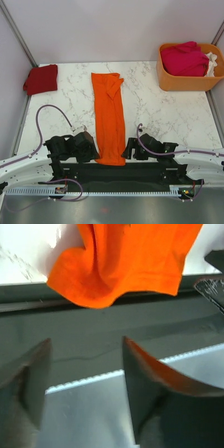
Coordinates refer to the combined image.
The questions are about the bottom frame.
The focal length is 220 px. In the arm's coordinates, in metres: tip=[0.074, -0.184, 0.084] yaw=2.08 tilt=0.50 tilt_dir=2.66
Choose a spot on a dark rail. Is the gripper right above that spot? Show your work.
Dark rail: pixel (74, 322)
Spot straight below the gripper: (50, 291)
Offset right in the image ≈ 0.021 m
Offset up in the image ≈ -0.042 m
Image right, in the arm's axes = (cos(yaw), sin(yaw)) = (cos(2.08), sin(2.08)) = (-0.487, 0.873)
Image up, in the arm's axes = (-sin(yaw), cos(yaw)) = (-0.873, -0.487)
Move = offset right × image right + offset up × image up = 0.021 × (-0.487, 0.873) + (-0.042) × (-0.873, -0.487) = (0.026, 0.039) m
Target = tip + move = (0.074, -0.184) + (0.026, 0.039) = (0.100, -0.145) m
Distance to move = √(0.026² + 0.039²) = 0.047 m
Lined up (within 0.02 m)? 0.047 ≥ 0.02, so no
